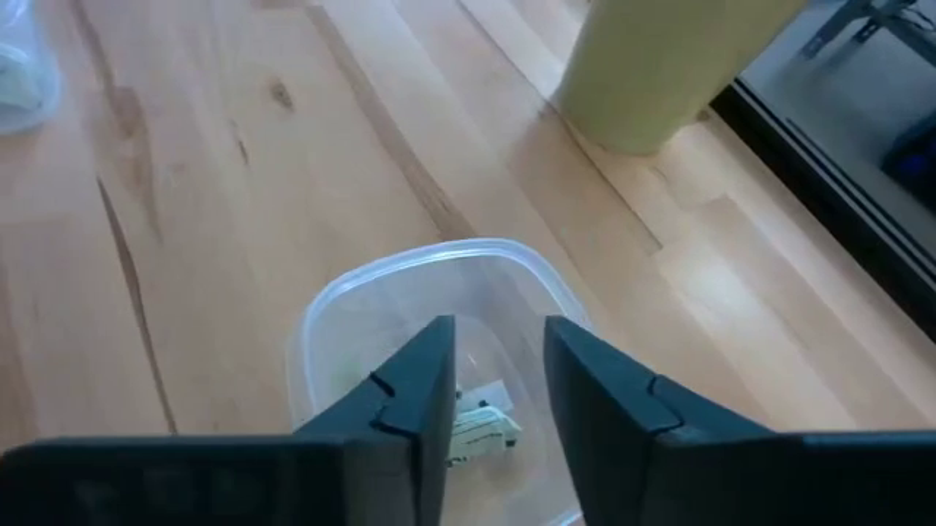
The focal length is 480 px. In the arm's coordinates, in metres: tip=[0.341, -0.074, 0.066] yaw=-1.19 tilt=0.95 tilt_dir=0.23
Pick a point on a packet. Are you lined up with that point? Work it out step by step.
Packet: at (477, 417)
Going straight down, the gripper lands at: (448, 426)
Gap right in the image ≈ 0.010 m
Gap up in the image ≈ 0.003 m
Image right, in the arm's axes = (cos(yaw), sin(yaw)) = (cos(-1.19), sin(-1.19)) = (0.372, -0.928)
Image up, in the arm's axes = (-sin(yaw), cos(yaw)) = (0.928, 0.372)
Move = gap right × image right + gap up × image up = 0.010 × (0.372, -0.928) + 0.003 × (0.928, 0.372) = (0.007, -0.008) m
Goal = tip + move = (0.341, -0.074) + (0.007, -0.008) = (0.348, -0.082) m
Length of the move = √(0.007² + (-0.008)²) = 0.011 m
Lined up (within 0.02 m)? 0.011 < 0.02, so yes
